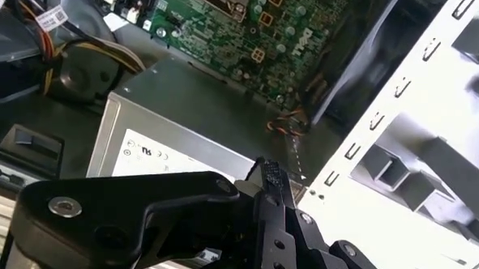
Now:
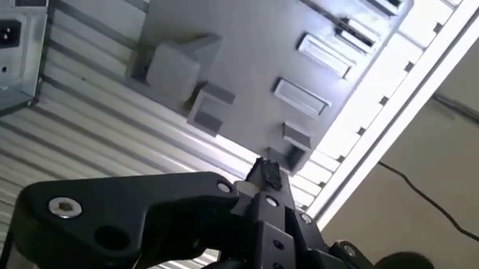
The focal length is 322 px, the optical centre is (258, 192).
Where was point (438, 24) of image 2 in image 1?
out of view
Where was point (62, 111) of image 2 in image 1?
hidden
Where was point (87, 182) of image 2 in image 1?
on the gripper
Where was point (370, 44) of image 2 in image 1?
out of view
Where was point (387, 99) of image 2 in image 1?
out of view
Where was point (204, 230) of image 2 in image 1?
on the gripper
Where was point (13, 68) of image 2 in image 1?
hidden
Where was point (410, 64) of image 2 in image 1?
out of view
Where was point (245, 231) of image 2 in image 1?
on the gripper
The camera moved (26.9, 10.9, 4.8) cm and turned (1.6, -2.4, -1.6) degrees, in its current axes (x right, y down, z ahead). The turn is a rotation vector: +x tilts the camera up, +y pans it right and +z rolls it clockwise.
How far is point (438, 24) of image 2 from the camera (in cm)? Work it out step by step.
Same point in image 1: out of view, so can't triangulate
Depth by eye ≈ 30.3 cm
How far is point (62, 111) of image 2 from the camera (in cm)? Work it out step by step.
Same point in image 1: hidden, so can't triangulate
Depth by eye ≈ 36.6 cm
